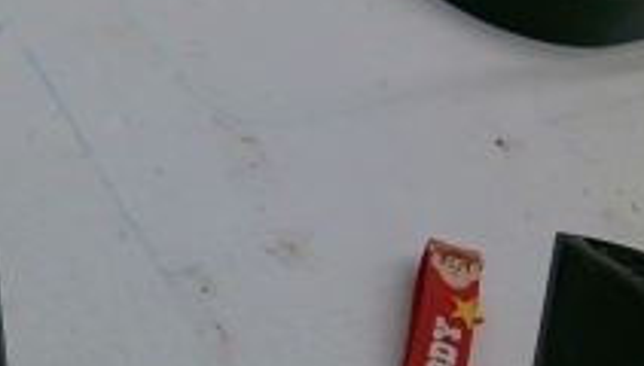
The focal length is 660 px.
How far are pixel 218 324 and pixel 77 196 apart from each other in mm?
65

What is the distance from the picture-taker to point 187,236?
0.210 metres

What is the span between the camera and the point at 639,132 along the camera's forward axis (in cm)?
34.7

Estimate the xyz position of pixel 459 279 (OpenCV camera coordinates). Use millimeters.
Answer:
(41, 30, 212)

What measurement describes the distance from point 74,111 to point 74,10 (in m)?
0.073

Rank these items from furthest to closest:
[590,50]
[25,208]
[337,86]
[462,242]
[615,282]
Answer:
1. [590,50]
2. [337,86]
3. [462,242]
4. [25,208]
5. [615,282]

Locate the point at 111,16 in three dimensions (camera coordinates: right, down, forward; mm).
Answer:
(-95, -75, 290)

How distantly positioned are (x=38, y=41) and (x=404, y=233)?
166mm

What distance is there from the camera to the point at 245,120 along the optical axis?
263mm

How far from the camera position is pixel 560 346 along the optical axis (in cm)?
10.1

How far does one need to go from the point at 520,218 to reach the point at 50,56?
0.195 metres

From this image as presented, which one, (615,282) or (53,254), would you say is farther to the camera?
(53,254)

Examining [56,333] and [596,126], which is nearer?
[56,333]

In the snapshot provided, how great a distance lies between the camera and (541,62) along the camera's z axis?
1.223 feet

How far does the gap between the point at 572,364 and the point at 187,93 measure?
7.83 inches

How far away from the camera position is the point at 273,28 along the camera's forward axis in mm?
322

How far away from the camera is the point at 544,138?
317 millimetres

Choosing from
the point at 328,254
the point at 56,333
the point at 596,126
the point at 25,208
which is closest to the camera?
the point at 56,333

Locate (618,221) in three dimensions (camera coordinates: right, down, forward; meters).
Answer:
(0.115, 0.016, 0.286)

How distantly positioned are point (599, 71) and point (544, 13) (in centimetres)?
4.2

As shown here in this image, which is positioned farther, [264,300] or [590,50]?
[590,50]

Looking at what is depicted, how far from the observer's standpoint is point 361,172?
26.0cm

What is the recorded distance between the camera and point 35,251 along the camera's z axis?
186 mm
